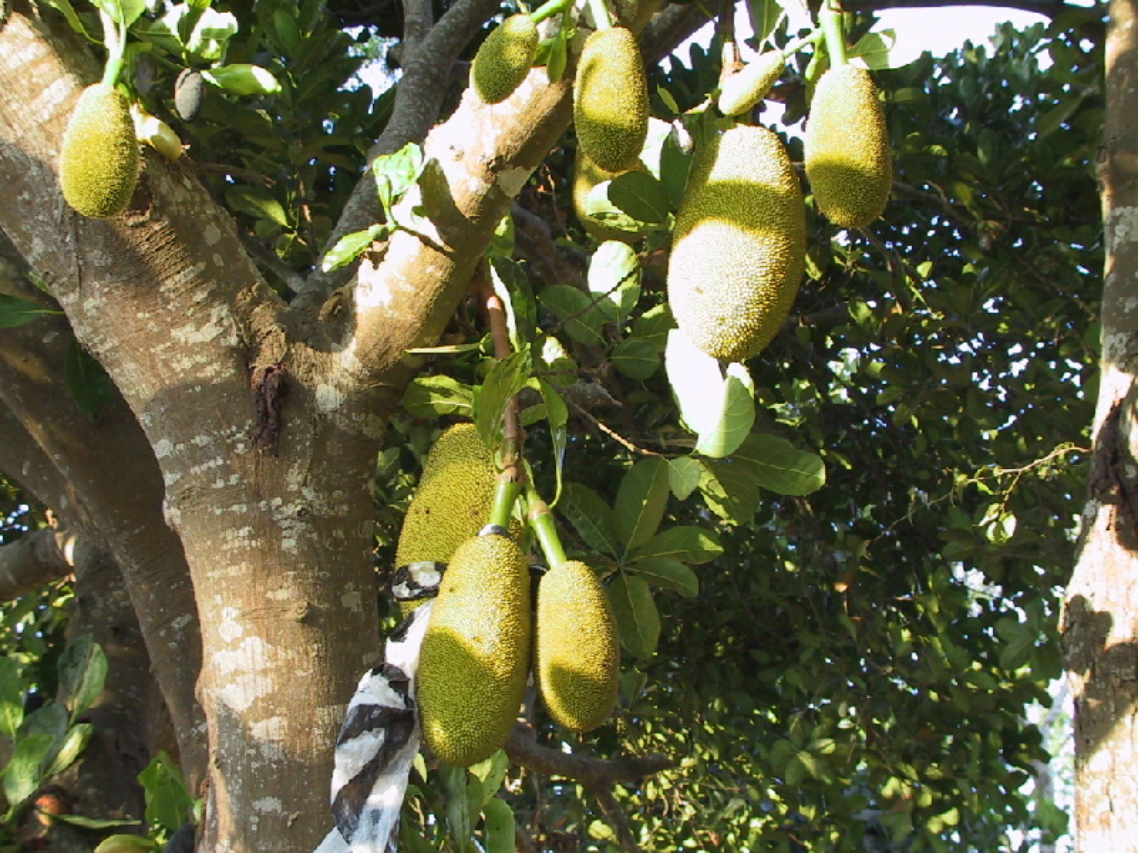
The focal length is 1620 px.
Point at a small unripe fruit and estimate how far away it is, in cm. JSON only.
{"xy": [98, 154], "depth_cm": 286.4}
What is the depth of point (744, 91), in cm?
275.6
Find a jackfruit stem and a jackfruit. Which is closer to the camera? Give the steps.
Jackfruit stem: pixel (544, 529), depth ~ 303.3 cm
Jackfruit: pixel (738, 245), depth ~ 260.4 cm
Compare the depths: 260.4 < 303.3
Closer to the camera: jackfruit
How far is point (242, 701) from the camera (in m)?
2.968
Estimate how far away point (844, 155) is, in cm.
254.8
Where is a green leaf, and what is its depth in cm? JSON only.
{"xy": [710, 397], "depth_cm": 282.7}
